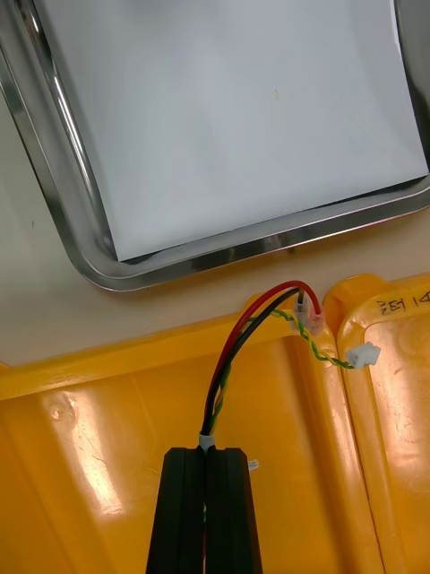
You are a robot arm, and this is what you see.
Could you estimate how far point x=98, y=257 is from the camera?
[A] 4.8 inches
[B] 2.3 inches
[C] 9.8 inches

C

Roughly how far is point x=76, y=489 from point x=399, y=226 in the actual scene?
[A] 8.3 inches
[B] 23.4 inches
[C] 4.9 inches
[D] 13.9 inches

D

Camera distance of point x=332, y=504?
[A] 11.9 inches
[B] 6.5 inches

A

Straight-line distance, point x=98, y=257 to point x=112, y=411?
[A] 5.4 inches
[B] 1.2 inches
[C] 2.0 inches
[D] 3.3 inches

A

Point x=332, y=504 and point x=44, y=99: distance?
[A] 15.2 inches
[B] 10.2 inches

A

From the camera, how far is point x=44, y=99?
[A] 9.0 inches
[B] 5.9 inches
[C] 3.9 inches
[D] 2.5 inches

A

